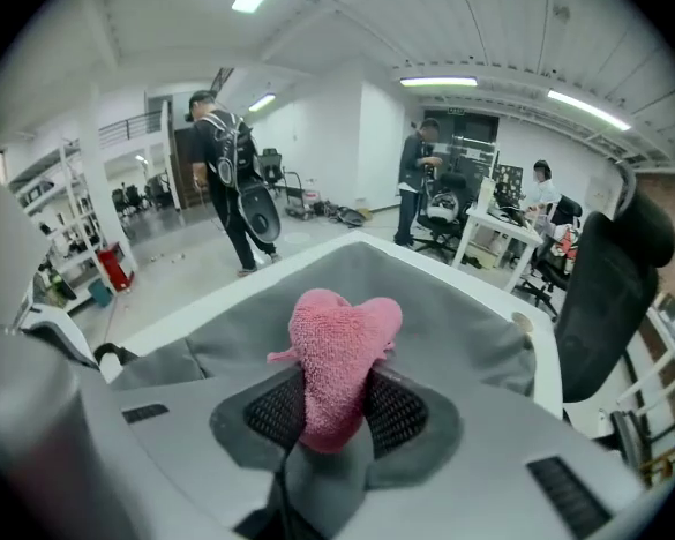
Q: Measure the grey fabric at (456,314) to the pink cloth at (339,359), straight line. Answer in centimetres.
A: 15.3 centimetres.
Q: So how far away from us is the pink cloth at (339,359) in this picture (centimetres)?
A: 6.7 centimetres.
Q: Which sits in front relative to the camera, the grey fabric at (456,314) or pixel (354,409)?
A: Pixel (354,409).
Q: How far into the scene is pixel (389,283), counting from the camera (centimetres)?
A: 19.3 centimetres.
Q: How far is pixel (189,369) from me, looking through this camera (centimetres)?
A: 11.3 centimetres.
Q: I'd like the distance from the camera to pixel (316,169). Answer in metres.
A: 3.291 metres.
